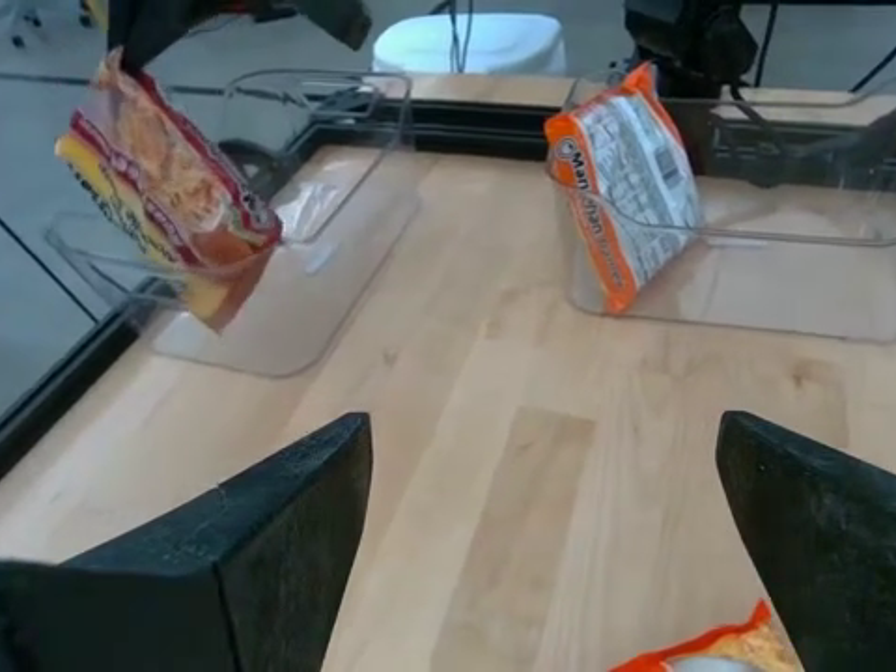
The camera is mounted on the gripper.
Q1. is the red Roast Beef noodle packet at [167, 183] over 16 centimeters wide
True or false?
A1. false

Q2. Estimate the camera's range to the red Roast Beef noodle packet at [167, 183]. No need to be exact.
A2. 31 centimeters

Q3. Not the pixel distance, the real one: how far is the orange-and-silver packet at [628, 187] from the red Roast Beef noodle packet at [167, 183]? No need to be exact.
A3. 28 centimeters

